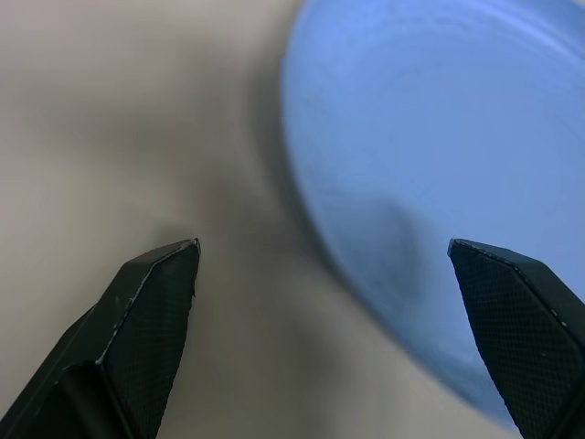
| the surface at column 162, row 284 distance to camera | 0.077 m |
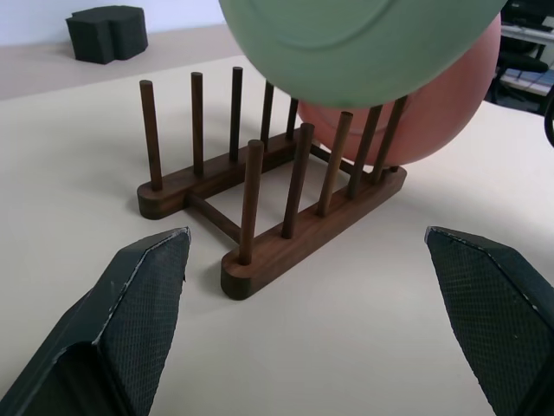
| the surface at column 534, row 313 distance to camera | 0.061 m |
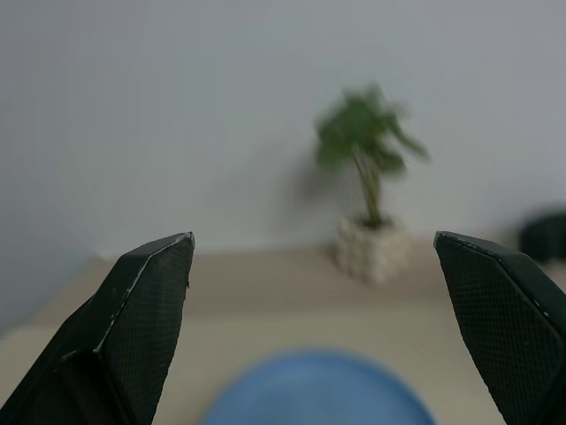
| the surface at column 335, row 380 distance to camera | 0.333 m |
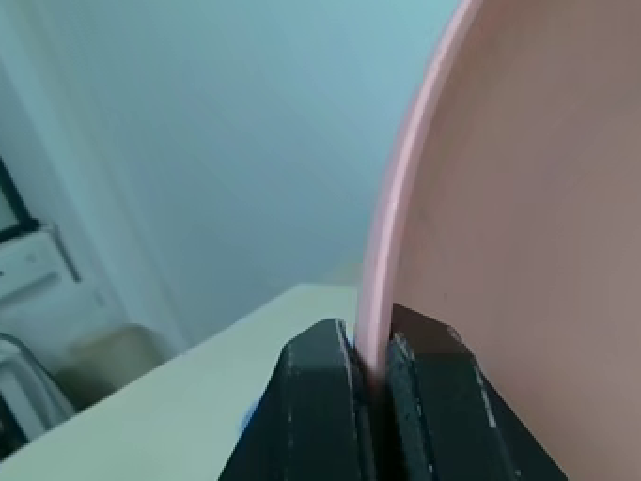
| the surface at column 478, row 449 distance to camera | 0.066 m |
